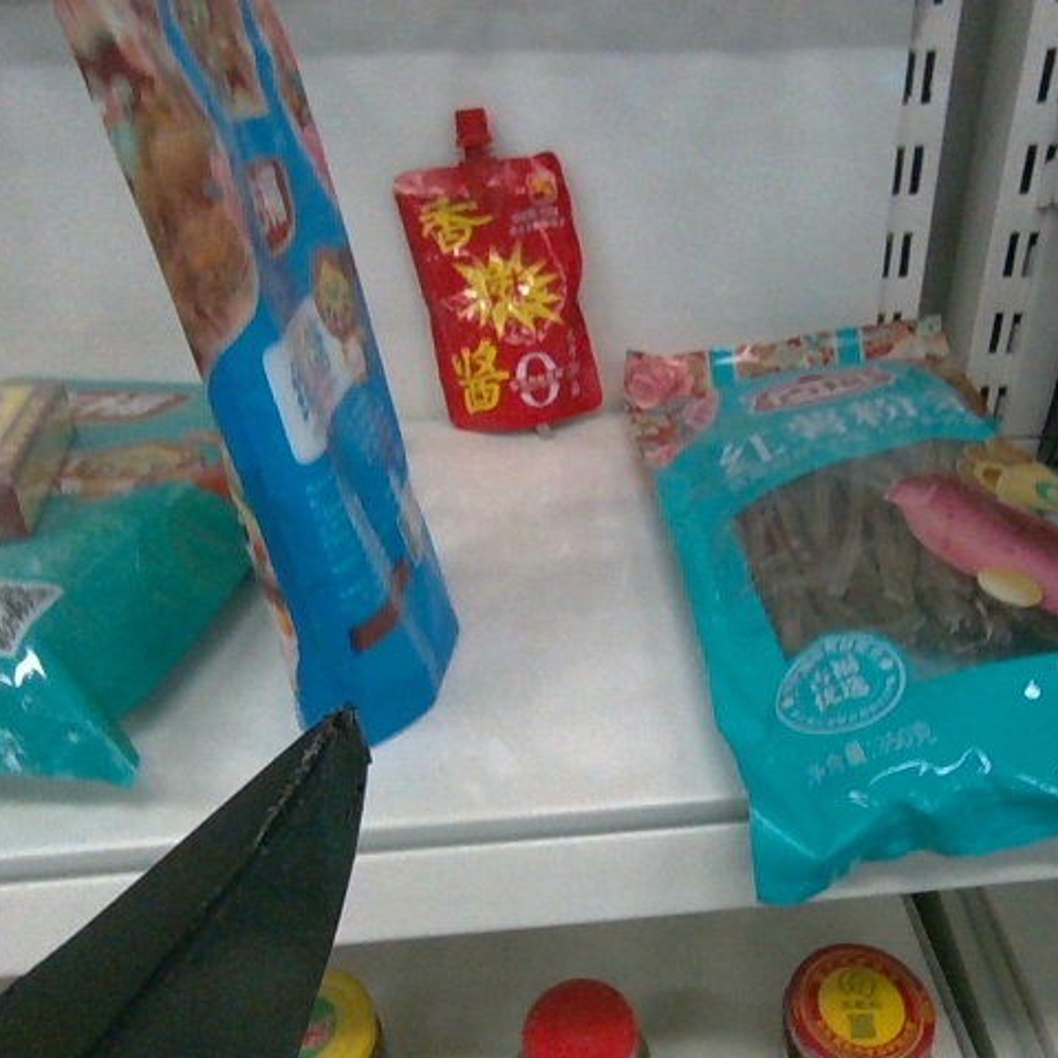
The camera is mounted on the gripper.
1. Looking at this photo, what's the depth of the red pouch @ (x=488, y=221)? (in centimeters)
Roughly 49.2cm from the viewpoint.
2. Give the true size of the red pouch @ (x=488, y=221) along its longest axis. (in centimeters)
17.3cm, roughly.
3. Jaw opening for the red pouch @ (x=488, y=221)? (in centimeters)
9.3cm
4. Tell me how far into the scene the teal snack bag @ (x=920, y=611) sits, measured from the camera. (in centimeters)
Maybe 29.6cm.
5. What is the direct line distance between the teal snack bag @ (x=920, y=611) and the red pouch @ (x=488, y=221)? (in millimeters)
336mm or so.
